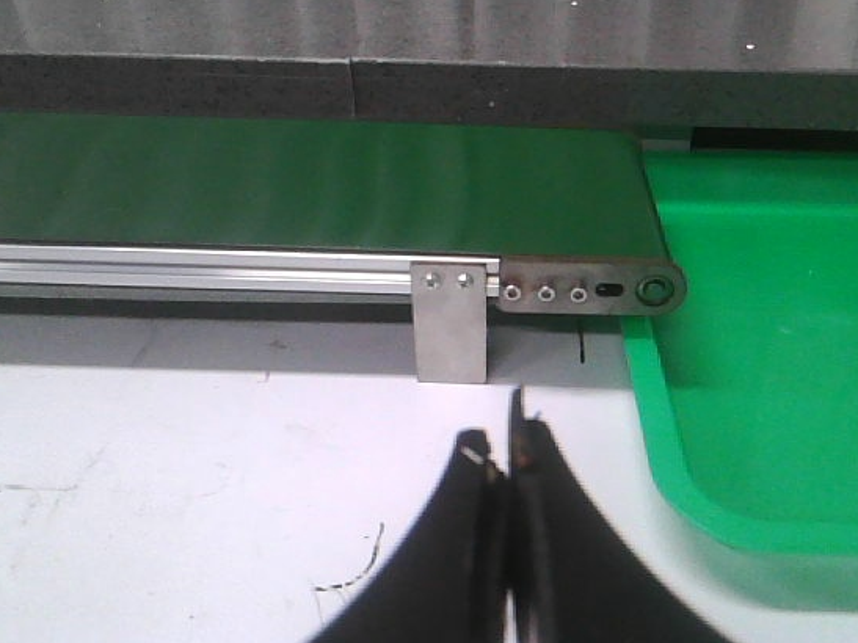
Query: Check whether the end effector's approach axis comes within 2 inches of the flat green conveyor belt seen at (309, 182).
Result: No.
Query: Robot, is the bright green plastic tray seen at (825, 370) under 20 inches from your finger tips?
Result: Yes.
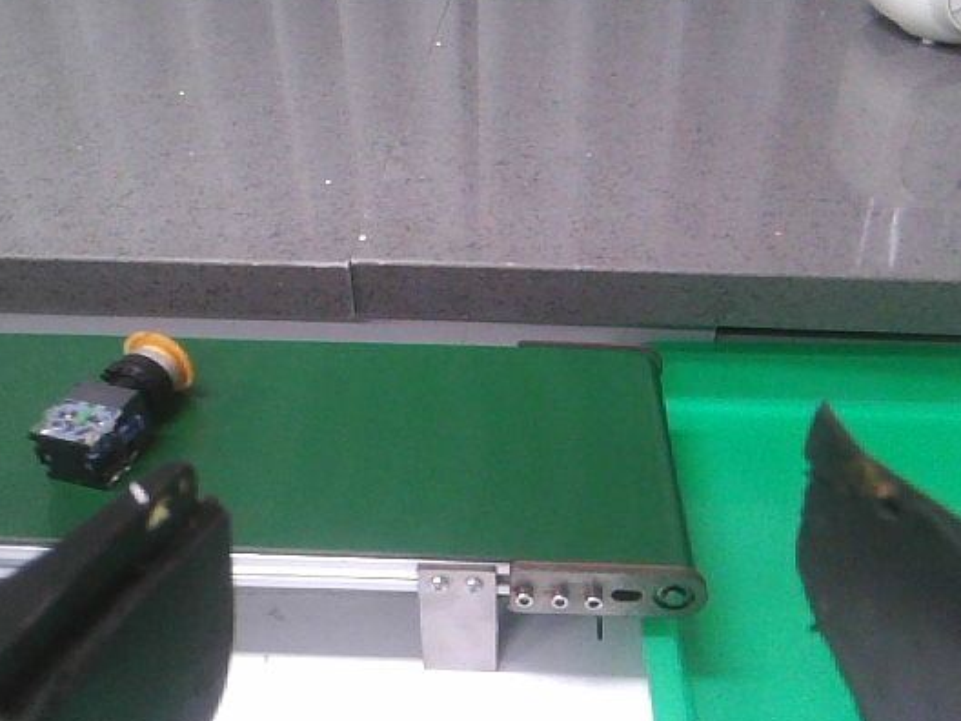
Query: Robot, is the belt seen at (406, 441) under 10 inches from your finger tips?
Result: No.
